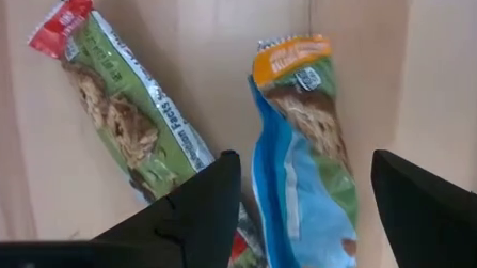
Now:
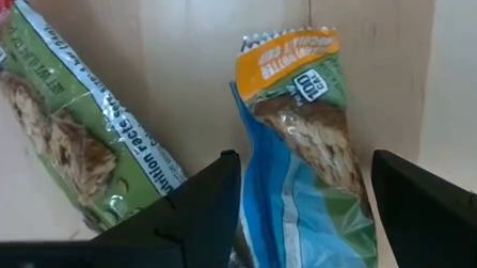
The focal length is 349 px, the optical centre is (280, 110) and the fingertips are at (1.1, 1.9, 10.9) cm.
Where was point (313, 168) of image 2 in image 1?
[308, 139]
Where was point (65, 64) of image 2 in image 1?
[124, 59]
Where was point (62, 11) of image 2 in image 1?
[120, 18]
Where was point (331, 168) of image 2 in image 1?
[322, 140]
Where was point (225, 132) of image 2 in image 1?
[243, 112]
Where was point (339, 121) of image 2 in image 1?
[329, 106]
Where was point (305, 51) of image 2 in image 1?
[304, 53]
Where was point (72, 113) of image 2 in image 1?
[126, 96]
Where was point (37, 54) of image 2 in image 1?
[104, 51]
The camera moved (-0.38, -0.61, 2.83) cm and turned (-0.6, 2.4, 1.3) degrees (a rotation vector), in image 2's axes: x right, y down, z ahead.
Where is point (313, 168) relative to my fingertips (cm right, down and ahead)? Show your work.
In image 1: (308, 139)
Lens distortion: small
Without the rotation = (308, 139) rotated by (0.6, -2.4, -1.3) degrees = (294, 135)
Disparity in y = 135 - 168 = -33 px
Pixels from centre = 135 - 110 = 25 px
Depth = (focal length * move down - pixels from centre * move ahead) / disparity = (349 * (-0.61) - 25 * 2.83) / (-33) = (-212.89 - 70.75) / (-33) = -283.64 / (-33) = 8.6 cm
Right of the camera = (x - centre x) * depth / focal length = (313 - 280) * 8.6 / 349 = 0.8 cm
Down from the camera = (y - centre y) * depth / focal length = (168 - 110) * 8.6 / 349 = 1.4 cm
From the fingertips = (right, down, depth) - fingertips = (0.8, 1.4, 8.6) - (1.1, 1.9, 10.9) = (-0.3, -0.5, -2.3) cm
Would closing now pinch that exact spot? maybe
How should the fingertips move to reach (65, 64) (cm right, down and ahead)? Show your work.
In image 1: (124, 59)
Lens distortion: small
Without the rotation = (124, 59) rotated by (0.6, -2.4, -1.3) degrees = (105, 58)
Disparity in x = 105 - 65 = 40 px
Pixels from centre = 105 - 280 = -175 px
Depth = (focal length * move right - pixels from centre * move ahead) / disparity = (349 * (-0.38) - (-175) * 2.83) / 40 = (-132.62 - (-495.25)) / 40 = 362.63 / 40 = 9.1 cm
Right of the camera = (x - centre x) * depth / focal length = (65 - 280) * 9.1 / 349 = -5.6 cm
Down from the camera = (y - centre y) * depth / focal length = (64 - 110) * 9.1 / 349 = -1.2 cm
From the fingertips = (right, down, depth) - fingertips = (-5.6, -1.2, 9.1) - (1.1, 1.9, 10.9) = (-6.7, -3.1, -1.8) cm
Would closing now pinch that exact spot? no
